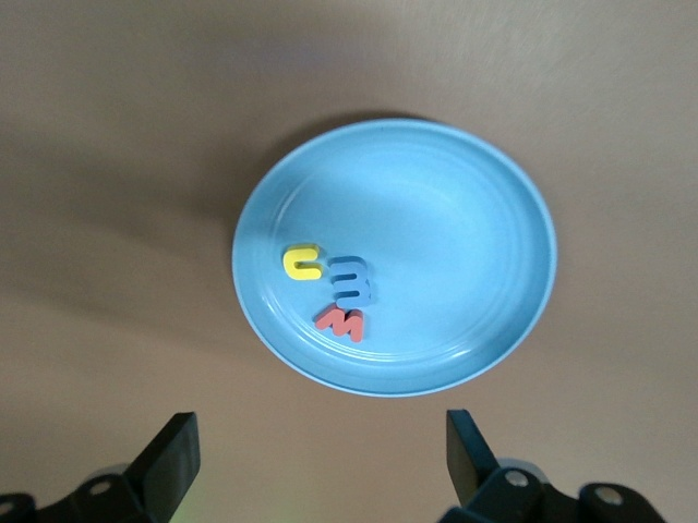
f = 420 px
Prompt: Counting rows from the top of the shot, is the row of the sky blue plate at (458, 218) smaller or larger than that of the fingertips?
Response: smaller

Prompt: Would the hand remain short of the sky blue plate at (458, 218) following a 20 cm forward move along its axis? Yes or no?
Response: no

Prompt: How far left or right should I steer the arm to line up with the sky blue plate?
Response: right 7.8 cm

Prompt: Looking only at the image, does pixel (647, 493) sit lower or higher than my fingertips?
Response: lower

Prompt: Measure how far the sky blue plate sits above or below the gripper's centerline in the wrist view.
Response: up 7.6 cm

